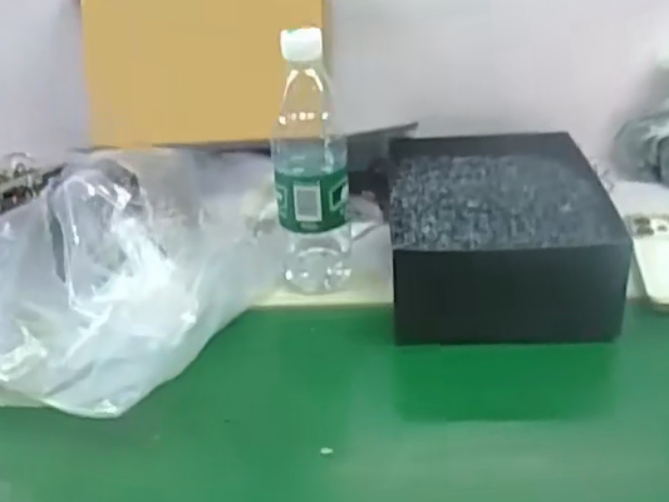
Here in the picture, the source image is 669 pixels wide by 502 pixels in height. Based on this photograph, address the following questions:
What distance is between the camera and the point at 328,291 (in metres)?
0.689

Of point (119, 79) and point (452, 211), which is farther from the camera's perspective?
point (119, 79)

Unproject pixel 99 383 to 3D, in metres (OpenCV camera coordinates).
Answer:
(-0.163, 0.092, 0.525)

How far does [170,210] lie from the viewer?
2.510 ft

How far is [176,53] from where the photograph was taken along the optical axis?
752 mm

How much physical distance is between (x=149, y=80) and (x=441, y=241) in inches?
13.50

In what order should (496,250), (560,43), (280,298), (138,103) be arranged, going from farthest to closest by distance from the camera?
1. (560,43)
2. (138,103)
3. (280,298)
4. (496,250)

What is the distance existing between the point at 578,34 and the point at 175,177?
59.7 centimetres

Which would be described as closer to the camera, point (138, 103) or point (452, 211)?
point (452, 211)

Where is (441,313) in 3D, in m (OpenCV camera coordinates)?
(0.086, 0.050, 0.614)

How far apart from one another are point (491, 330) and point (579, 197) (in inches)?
5.63

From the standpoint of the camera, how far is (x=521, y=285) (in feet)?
1.987

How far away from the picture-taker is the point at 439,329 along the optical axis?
2.016 ft

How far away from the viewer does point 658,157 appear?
0.797 metres

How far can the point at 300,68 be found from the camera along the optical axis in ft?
1.974

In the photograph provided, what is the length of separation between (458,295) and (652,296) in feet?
0.542

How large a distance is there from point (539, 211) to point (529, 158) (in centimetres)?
11.6

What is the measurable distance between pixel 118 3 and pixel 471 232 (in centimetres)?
39.2

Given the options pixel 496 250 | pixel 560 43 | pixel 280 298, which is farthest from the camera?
pixel 560 43

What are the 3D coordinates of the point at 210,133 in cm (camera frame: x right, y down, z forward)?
(-12.9, -12.2, 78.7)

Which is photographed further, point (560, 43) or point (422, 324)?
point (560, 43)

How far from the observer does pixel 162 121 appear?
30.22 inches

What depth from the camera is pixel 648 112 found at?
81.6 cm
